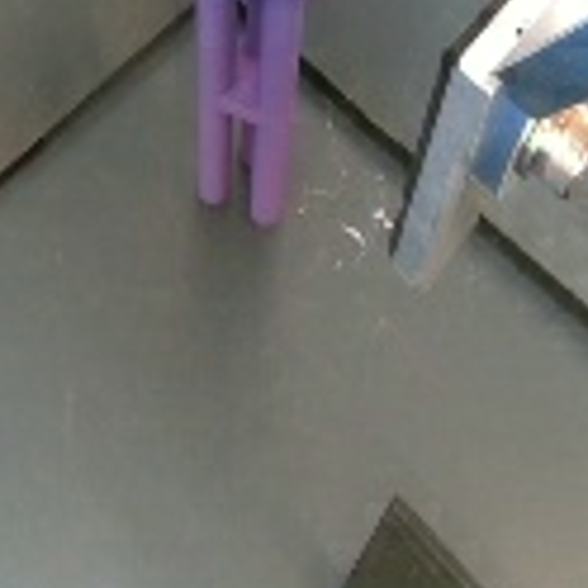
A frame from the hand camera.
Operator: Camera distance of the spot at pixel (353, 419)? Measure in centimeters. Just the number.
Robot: 31.3
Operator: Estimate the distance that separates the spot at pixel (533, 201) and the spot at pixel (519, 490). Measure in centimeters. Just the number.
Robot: 9.4
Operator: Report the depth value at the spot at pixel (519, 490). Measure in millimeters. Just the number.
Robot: 309
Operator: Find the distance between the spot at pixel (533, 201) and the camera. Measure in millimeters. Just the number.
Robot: 339
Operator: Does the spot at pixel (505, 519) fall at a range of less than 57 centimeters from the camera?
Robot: Yep
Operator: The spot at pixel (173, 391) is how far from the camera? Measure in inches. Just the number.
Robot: 12.2
